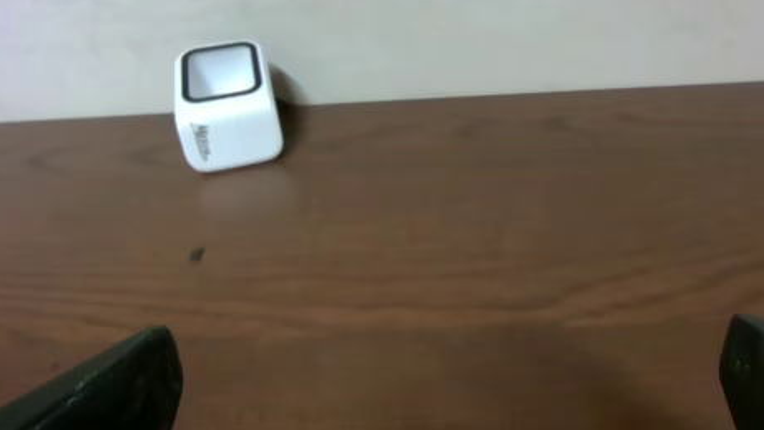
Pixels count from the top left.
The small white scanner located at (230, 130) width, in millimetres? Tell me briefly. Looks like 85 mm.
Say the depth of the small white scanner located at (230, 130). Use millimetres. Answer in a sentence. It's 476 mm away.
